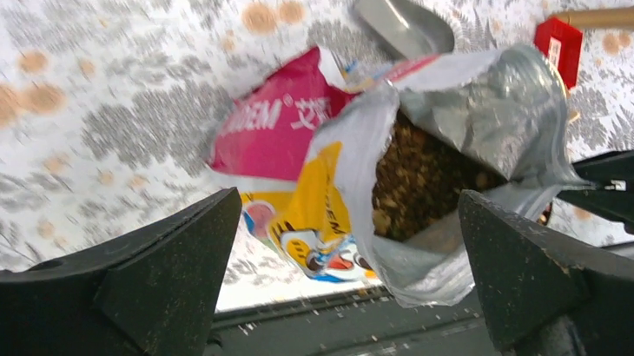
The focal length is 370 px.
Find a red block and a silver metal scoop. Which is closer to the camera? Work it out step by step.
Red block: at (558, 41), depth ~ 59.2 cm
Silver metal scoop: at (414, 34), depth ~ 52.4 cm
Depths: 52.4 < 59.2
Closer: silver metal scoop
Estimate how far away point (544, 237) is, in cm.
9.6
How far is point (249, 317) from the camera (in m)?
0.412
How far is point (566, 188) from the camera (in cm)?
25.0
